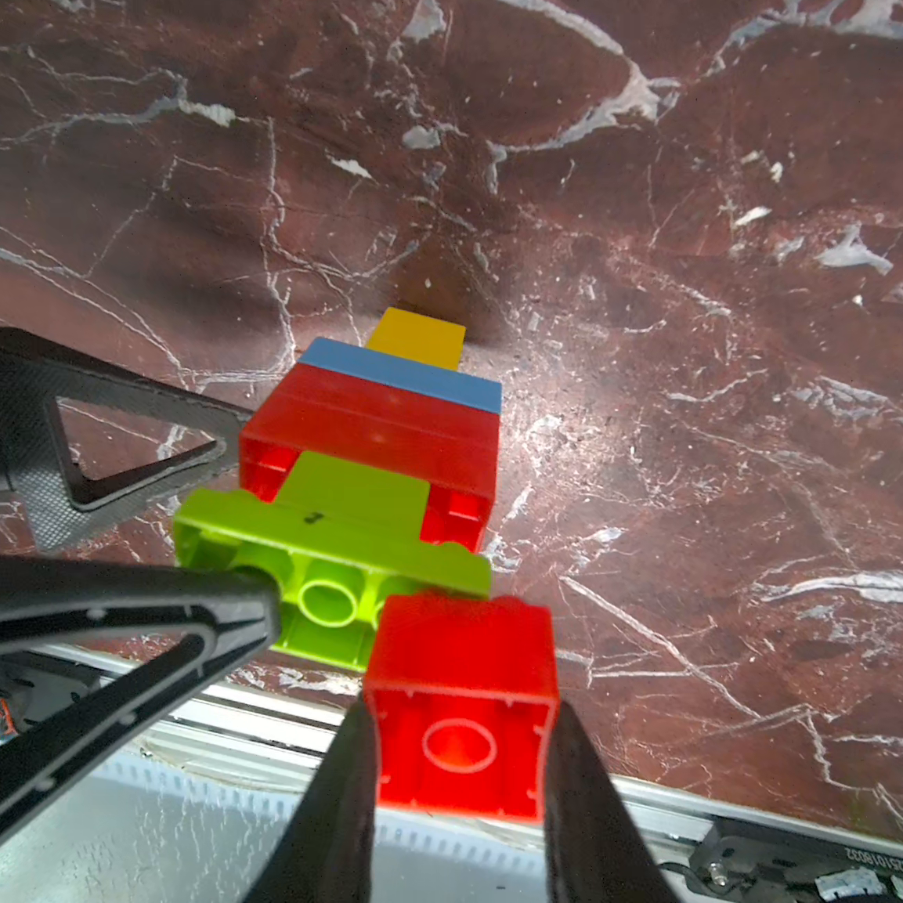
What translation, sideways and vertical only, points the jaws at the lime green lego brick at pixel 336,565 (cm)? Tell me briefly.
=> Approximately 2.5 cm to the left and 1.6 cm up.
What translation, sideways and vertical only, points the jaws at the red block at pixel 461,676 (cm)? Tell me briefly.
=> Approximately 0.0 cm to the right and 1.4 cm up.
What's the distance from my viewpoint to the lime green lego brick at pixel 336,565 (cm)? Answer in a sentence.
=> That's 10.7 cm.
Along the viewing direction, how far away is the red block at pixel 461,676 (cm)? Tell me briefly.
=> Depth: 8.7 cm.
